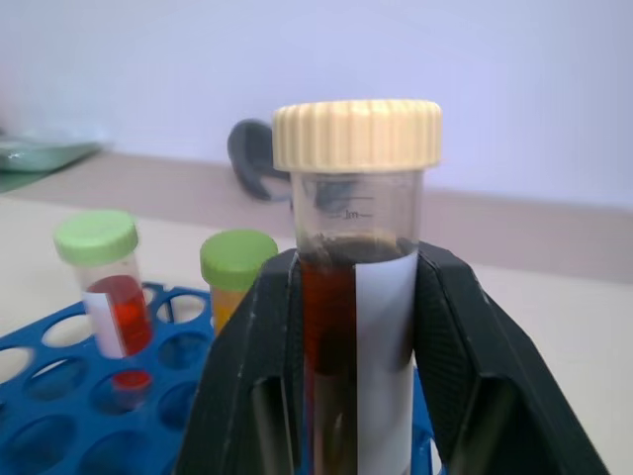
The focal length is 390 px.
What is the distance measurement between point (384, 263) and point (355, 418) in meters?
0.04

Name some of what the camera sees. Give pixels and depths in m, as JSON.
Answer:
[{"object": "dark red test tube", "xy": [356, 296], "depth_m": 0.075}]

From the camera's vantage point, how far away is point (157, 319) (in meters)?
0.23

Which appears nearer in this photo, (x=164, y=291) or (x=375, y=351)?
(x=375, y=351)

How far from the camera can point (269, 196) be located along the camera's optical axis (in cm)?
50.7

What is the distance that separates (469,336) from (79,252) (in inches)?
6.82

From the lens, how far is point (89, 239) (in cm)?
17.7

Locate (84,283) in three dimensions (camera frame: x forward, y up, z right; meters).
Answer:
(0.183, -0.022, -0.107)

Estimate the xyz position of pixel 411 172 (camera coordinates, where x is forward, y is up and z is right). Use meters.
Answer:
(0.074, 0.012, 0.019)

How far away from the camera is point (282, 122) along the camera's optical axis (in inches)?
2.95

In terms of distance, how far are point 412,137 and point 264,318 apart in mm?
41

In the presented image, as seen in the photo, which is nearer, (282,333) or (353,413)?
(282,333)

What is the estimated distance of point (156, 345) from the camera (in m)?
0.21

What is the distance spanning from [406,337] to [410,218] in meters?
0.03

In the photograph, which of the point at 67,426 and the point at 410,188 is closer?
the point at 410,188

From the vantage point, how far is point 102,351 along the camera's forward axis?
201mm

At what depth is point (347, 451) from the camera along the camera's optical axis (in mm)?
86

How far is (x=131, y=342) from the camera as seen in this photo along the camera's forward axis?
201 millimetres
